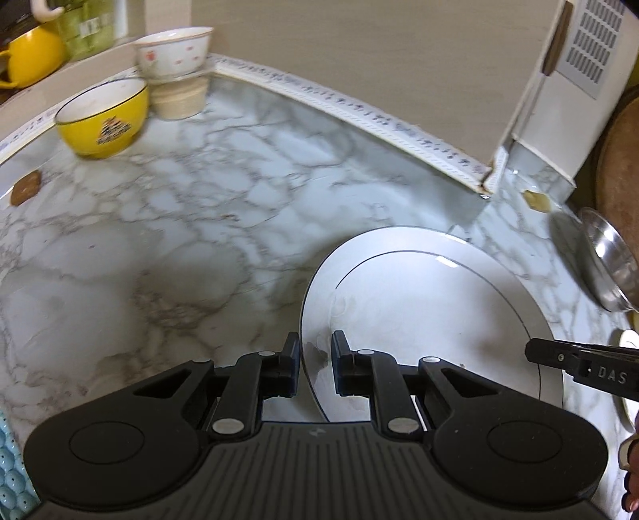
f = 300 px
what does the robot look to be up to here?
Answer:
The gripper is positioned over a counter near a plate, but the exact task isn't clear.
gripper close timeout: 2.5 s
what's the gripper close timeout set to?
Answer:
2.5 s
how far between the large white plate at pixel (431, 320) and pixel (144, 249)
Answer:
About 247 mm
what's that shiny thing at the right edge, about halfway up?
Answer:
It's a silver metal bowl.
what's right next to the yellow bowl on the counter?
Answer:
a small patterned white bowl
